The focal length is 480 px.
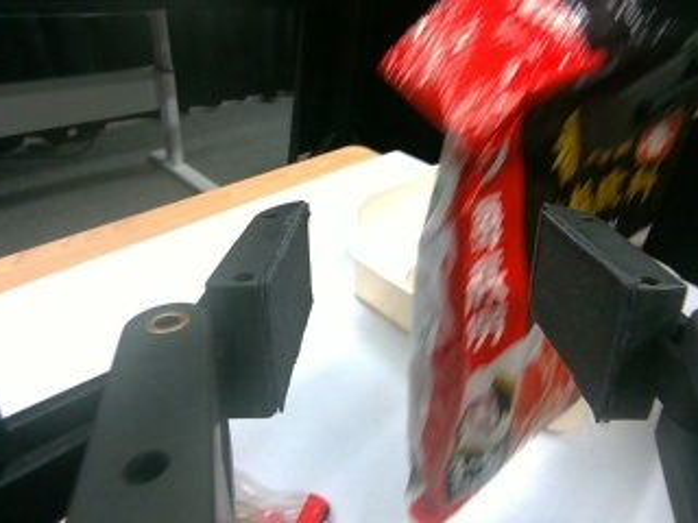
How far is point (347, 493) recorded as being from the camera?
0.927ft

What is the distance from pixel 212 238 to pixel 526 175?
0.39 metres

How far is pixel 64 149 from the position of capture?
2.02 meters

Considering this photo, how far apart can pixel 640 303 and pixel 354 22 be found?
4.967ft

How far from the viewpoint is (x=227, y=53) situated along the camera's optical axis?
241.9 cm

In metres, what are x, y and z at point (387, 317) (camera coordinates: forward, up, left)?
(0.410, -0.048, -0.034)

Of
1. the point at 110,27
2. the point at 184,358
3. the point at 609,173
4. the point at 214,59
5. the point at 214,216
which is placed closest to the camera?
the point at 184,358

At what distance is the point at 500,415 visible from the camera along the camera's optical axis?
0.639 ft

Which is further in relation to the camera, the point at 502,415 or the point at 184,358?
the point at 502,415

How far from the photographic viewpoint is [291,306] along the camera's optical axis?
94 mm

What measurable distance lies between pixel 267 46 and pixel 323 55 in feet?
4.08

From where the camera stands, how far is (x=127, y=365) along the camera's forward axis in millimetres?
67

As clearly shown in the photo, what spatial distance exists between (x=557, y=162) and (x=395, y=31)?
1424 millimetres

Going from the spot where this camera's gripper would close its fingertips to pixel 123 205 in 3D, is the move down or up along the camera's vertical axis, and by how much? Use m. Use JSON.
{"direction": "up", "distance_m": 0.189}

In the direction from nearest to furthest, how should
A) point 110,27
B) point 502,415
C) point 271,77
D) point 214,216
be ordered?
1. point 502,415
2. point 214,216
3. point 110,27
4. point 271,77

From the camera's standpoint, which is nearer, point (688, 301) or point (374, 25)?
point (688, 301)

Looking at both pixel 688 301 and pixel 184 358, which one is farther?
pixel 688 301

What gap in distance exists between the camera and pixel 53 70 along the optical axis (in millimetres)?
1842

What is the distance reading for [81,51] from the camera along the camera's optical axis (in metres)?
1.89

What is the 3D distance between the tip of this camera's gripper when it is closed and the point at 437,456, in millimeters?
125

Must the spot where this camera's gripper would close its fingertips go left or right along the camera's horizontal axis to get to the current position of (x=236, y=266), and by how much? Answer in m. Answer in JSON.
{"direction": "left", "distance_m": 0.034}

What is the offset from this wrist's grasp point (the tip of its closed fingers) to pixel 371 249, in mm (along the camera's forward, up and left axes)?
(318, 6, -7)

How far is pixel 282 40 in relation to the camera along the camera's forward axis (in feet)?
8.46

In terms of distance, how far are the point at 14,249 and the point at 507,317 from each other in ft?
5.47

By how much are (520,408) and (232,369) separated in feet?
0.51

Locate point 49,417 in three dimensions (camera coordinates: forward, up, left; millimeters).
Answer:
(69, -22, 41)

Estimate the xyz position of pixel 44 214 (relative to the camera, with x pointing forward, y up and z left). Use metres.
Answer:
(1.640, 0.153, 0.990)
